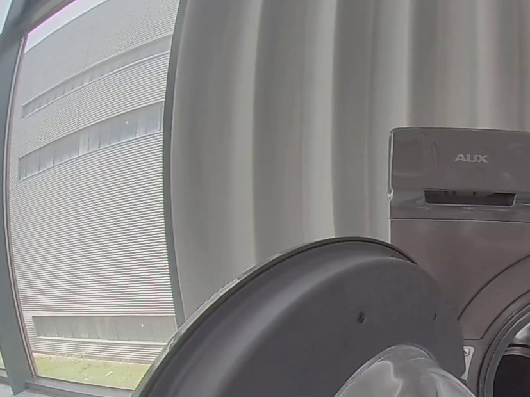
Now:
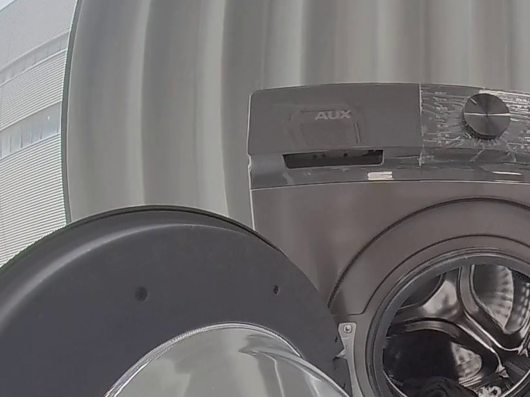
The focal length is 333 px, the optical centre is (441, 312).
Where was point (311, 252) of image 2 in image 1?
[442, 281]
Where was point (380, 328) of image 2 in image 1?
[496, 354]
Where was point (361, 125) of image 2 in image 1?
[497, 170]
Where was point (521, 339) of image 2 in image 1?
out of view
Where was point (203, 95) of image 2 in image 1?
[314, 119]
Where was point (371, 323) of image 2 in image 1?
[487, 349]
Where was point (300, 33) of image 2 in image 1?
[407, 67]
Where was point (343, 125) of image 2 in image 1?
[480, 168]
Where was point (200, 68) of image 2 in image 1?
[311, 93]
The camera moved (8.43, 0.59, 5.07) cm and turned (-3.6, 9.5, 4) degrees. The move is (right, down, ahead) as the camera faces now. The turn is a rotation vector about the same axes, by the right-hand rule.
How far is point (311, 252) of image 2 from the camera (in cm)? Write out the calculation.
Same point in image 1: (442, 281)
Lens distortion: too large to triangulate
Depth by eye ≈ 40.2 cm
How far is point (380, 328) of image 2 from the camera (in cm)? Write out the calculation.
Same point in image 1: (496, 354)
Lens distortion: small
Corrected for the turn = (496, 354) rotated by (3.6, -9.5, -4) degrees = (442, 330)
Parallax in x = 442 − 380 = 62 px
Pixels from centre = 442 − 441 = 1 px
Depth = (focal length × move right − pixels from centre × move ahead) ÷ parallax = (333 × 8.43 − 1 × 5.07) ÷ 62 = (2807.19 − 5.07) ÷ 62 = 2802.12 ÷ 62 = 45.2 cm
